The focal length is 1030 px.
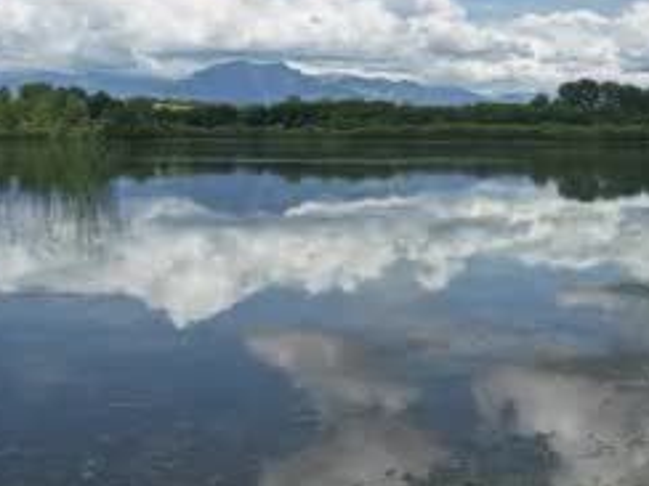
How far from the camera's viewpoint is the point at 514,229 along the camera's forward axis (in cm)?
3313

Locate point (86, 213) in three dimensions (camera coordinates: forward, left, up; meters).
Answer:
(40.06, 8.65, 1.16)

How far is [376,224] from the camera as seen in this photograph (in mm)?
35454

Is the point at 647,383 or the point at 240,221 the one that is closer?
the point at 647,383

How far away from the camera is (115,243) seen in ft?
101

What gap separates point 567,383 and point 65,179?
52.8m

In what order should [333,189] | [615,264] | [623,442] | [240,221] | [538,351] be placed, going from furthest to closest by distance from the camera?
[333,189]
[240,221]
[615,264]
[538,351]
[623,442]

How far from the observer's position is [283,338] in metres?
17.2

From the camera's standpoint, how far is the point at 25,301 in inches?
857

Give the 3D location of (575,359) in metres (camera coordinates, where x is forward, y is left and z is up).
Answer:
(14.95, -3.69, -1.74)

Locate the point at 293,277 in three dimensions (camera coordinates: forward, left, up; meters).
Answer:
(23.91, 0.64, -0.77)

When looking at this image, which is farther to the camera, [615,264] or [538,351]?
[615,264]

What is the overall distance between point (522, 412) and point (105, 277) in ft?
46.7

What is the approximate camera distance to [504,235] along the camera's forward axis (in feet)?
104

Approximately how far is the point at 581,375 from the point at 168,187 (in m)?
45.9

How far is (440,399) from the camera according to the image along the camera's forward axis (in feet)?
42.7

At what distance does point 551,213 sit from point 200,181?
2942cm

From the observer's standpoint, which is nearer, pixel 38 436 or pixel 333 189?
pixel 38 436

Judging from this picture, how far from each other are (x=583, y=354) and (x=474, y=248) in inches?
521

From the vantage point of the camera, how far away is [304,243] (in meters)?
30.4

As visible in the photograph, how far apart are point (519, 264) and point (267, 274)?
6221mm

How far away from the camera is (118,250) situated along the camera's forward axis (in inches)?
1141

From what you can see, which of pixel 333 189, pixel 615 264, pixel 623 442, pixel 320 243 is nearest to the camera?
pixel 623 442
